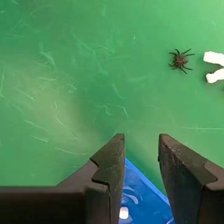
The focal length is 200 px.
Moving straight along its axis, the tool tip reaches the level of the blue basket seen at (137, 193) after 4 in.
